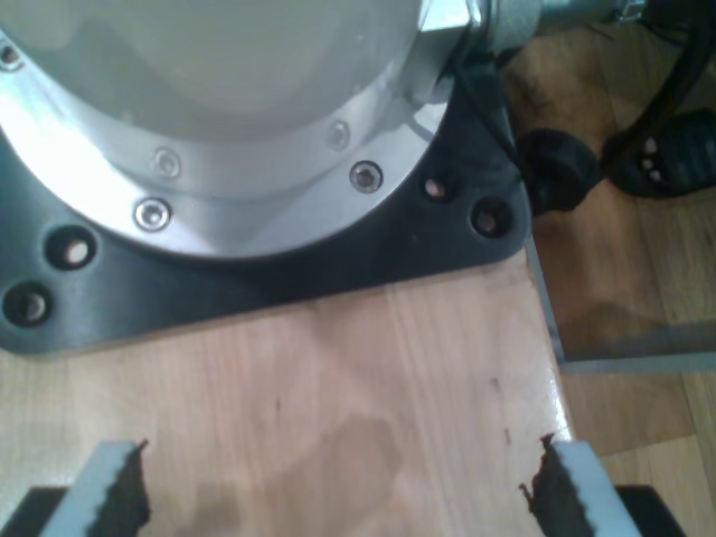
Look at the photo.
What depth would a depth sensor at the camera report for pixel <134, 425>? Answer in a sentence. The camera is separated from pixel <134, 425> by 17 cm.
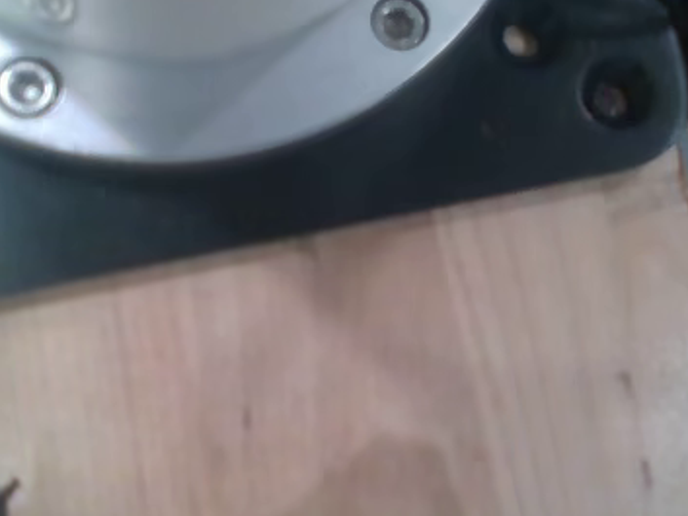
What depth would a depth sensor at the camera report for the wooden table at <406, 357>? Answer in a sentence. The camera is separated from the wooden table at <406, 357> by 18 cm.
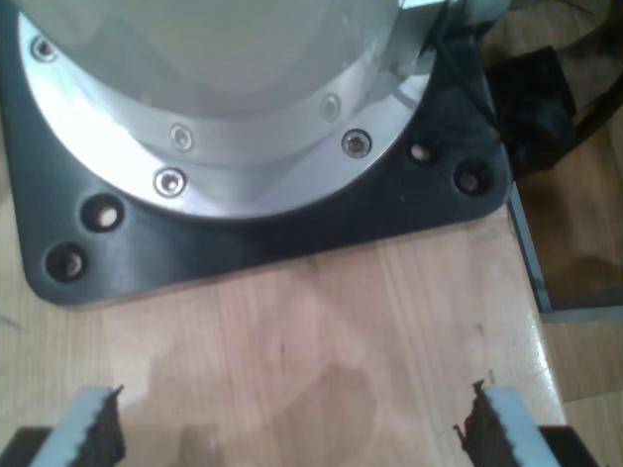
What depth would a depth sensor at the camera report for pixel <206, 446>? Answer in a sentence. The camera is separated from pixel <206, 446> by 17 cm.
